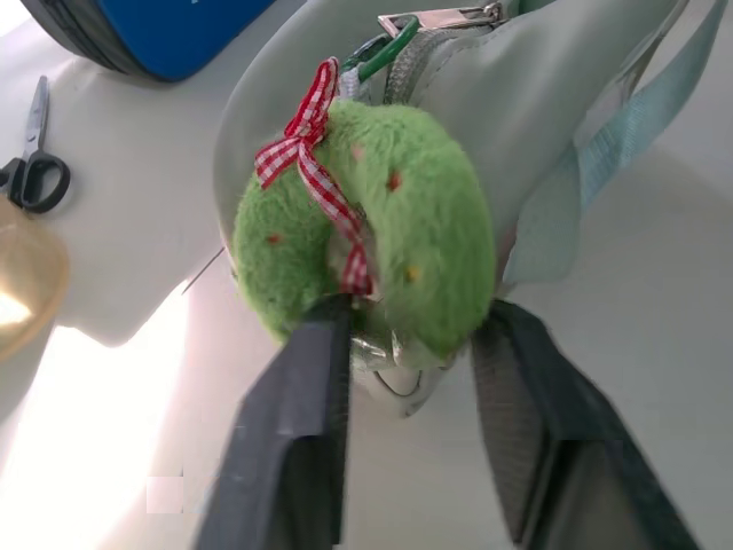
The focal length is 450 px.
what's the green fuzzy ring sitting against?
It's resting against the pale bag with the zipper.

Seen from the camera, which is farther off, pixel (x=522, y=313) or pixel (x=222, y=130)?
Pixel (x=222, y=130) is further away.

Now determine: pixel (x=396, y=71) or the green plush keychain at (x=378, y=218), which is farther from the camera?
Pixel (x=396, y=71), it's more distant.

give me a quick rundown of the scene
A gripper's two dark fingers are at a green plush wreath charm attached to a pale zippered bag on a white surface. Dark-handled scissors and a round yellowish object are off to the left, with part of a blue case at the top. Bright light is glaring on the lower left of the surface.

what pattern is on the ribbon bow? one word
Gingham

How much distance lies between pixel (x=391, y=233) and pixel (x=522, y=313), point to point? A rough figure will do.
Somewhere around 0.03 meters.

